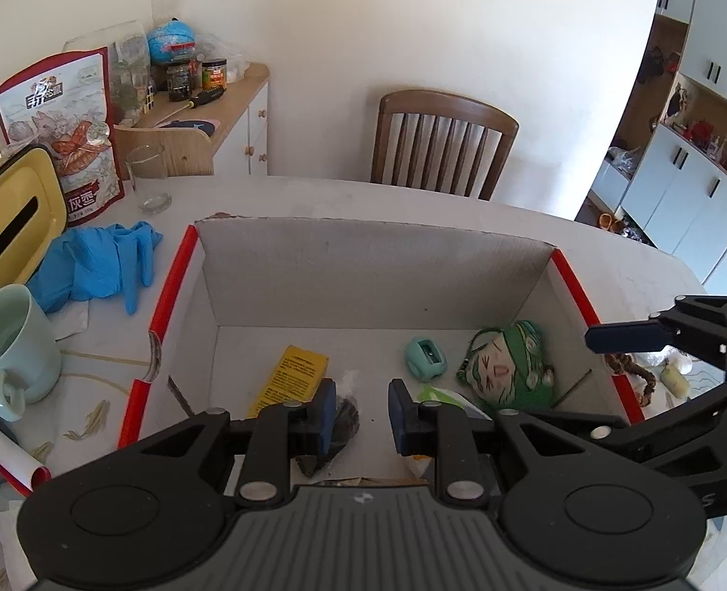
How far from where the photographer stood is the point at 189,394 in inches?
7.75

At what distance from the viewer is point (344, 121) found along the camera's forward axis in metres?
1.016

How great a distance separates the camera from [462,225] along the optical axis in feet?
1.477

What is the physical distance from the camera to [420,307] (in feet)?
0.966

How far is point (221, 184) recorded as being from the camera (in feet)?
1.469

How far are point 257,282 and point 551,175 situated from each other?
4.352ft

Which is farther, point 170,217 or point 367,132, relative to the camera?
point 367,132

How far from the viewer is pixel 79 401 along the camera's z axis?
0.212 meters

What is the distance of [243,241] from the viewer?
232 mm

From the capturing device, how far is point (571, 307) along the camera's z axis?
0.231 metres

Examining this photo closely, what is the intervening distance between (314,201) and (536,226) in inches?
13.12

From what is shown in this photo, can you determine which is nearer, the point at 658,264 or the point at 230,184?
the point at 230,184

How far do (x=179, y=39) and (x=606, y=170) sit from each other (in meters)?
3.005

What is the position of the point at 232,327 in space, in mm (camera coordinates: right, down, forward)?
(-113, 27, 288)

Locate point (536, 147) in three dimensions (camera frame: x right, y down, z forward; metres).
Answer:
(0.637, -0.548, 1.105)

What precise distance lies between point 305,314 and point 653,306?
0.514m

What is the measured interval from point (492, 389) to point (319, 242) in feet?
0.559

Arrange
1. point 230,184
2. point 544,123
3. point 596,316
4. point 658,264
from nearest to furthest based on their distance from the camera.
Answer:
point 596,316
point 230,184
point 658,264
point 544,123

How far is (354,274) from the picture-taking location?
0.866 feet

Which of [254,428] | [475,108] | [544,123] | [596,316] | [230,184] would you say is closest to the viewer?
[254,428]

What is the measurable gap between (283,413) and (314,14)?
3.476 ft

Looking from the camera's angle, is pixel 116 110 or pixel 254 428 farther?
pixel 116 110

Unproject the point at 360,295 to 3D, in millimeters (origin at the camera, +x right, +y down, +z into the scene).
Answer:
(-3, 0, 279)
